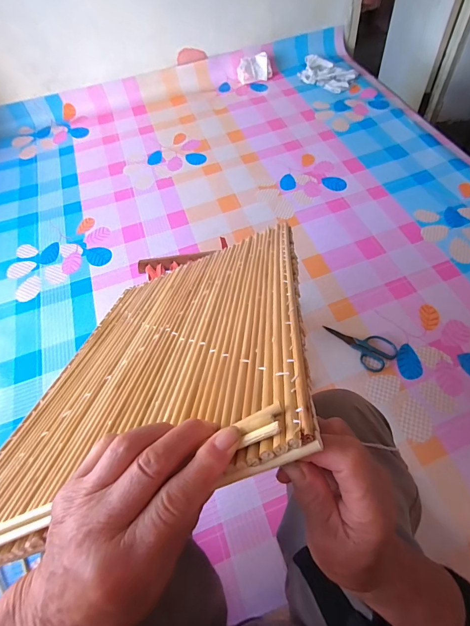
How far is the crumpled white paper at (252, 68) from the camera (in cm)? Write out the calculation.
Endpoints: (236, 73), (271, 65)
Real span ≈ 15.6 cm
Apparent span = √((271 − 236)² + (73 − 65)²) = 36 px
Focal length ≈ 330 px
Depth = focal length × real span / apparent span = 330 × 15.6 / 36 = 143.0 cm
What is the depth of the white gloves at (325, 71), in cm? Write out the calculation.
Endpoints: (304, 59), (355, 79)
Real span ≈ 23.6 cm
Apparent span = √((355 − 304)² + (79 − 59)²) = 55 px
Depth = focal length × real span / apparent span = 330 × 23.6 / 55 = 141.6 cm
